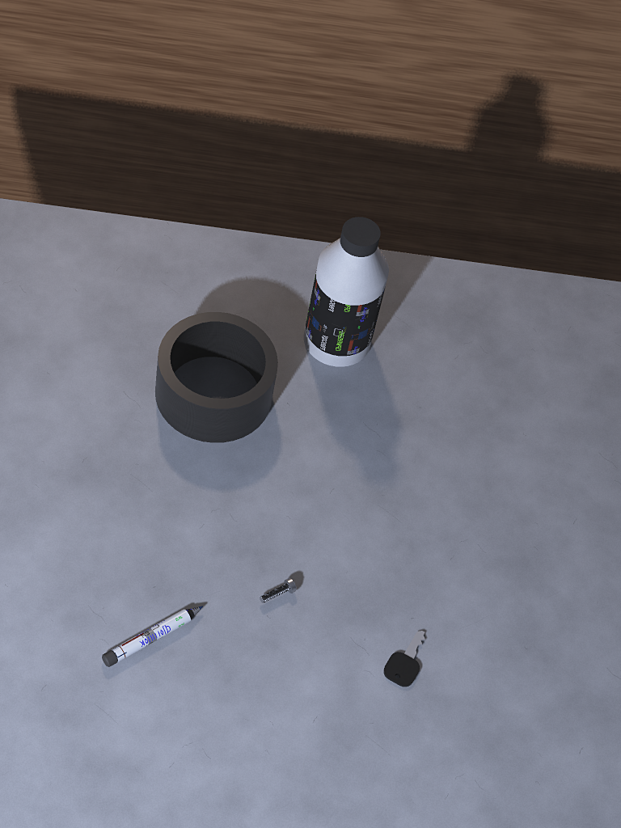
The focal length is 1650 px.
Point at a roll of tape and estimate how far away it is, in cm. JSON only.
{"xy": [226, 344], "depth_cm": 135.8}
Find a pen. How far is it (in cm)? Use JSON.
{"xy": [149, 636], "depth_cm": 120.9}
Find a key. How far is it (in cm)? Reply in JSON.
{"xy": [404, 663], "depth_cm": 123.0}
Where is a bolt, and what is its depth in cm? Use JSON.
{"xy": [279, 590], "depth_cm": 124.7}
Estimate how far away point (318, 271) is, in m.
1.314
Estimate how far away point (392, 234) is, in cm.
192.4
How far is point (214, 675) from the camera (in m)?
1.209
